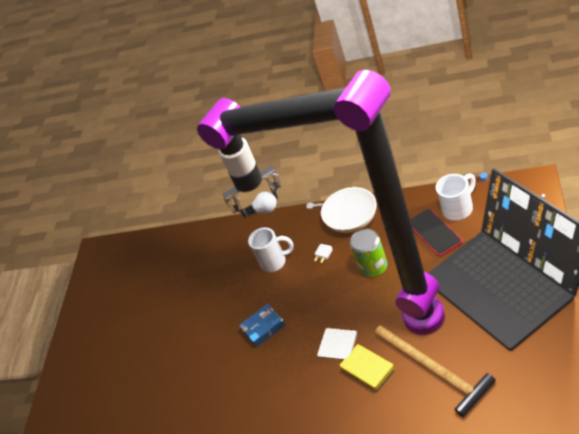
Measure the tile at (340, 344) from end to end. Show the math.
Actual size: about 7.9 cm
Edge pixels: (322, 342), (353, 346)
Size in the image = sqrt((353 - 322)^2 + (346 - 342)^2) = 31 px
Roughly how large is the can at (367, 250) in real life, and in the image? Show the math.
Actual size: about 12.4 cm
Edge pixels: (360, 230), (376, 276)
Size in the image = sqrt((376 - 360)^2 + (276 - 230)^2) = 49 px
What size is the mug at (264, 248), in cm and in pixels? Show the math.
Actual size: about 10.7 cm
Edge pixels: (248, 240), (284, 258)
Size in the image = sqrt((284 - 248)^2 + (258 - 240)^2) = 40 px
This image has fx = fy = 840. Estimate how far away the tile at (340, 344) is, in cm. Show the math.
Depth = focal length * actual size / size in the image = 840 * 7.9 / 31 = 214.1 cm
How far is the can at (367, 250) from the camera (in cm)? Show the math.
Depth = focal length * actual size / size in the image = 840 * 12.4 / 49 = 212.6 cm
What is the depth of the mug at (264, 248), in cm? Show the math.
Depth = focal length * actual size / size in the image = 840 * 10.7 / 40 = 224.7 cm
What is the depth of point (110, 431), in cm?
205.6
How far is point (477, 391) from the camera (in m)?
1.817
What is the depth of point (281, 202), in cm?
336.7
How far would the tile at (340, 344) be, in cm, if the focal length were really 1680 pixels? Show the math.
Depth = focal length * actual size / size in the image = 1680 * 7.9 / 31 = 428.1 cm
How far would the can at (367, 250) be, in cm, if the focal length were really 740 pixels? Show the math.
Depth = focal length * actual size / size in the image = 740 * 12.4 / 49 = 187.3 cm
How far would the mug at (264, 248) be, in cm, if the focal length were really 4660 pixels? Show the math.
Depth = focal length * actual size / size in the image = 4660 * 10.7 / 40 = 1246.5 cm
